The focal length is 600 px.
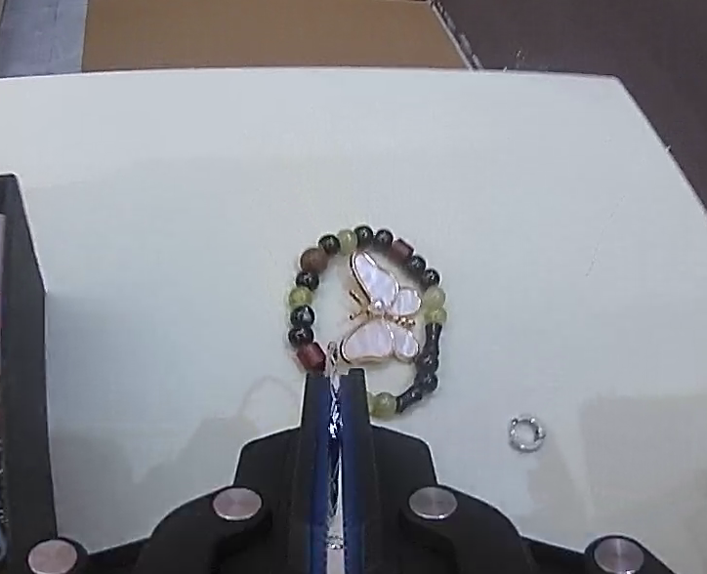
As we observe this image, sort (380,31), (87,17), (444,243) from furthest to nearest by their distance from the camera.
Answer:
(380,31) > (87,17) > (444,243)

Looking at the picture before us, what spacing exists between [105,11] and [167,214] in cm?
91.0

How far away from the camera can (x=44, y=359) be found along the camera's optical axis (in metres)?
0.17

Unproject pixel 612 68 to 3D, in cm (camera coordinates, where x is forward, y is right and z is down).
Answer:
(75.0, 36.8, -29.9)

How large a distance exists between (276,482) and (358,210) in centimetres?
15.6

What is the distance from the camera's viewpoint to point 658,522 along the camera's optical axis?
0.641 ft

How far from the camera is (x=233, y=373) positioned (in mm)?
188

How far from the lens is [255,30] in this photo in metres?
0.97

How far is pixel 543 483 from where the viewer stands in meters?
0.19

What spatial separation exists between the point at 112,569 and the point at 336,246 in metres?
0.16

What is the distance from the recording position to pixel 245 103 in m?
0.25

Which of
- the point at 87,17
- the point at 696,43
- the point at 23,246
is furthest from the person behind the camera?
the point at 87,17

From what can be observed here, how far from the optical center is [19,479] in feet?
0.36

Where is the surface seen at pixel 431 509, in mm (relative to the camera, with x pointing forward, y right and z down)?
(81, 11, 32)

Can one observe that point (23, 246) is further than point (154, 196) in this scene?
No

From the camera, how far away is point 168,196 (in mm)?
213

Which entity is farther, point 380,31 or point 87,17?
point 380,31

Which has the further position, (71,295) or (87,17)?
(87,17)

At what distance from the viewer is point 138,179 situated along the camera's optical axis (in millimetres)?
213

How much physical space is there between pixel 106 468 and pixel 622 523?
0.576ft

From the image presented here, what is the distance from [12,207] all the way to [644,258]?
25.7 centimetres

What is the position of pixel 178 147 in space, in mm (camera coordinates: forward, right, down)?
(226, -69, -54)

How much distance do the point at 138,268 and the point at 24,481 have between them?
0.10 meters
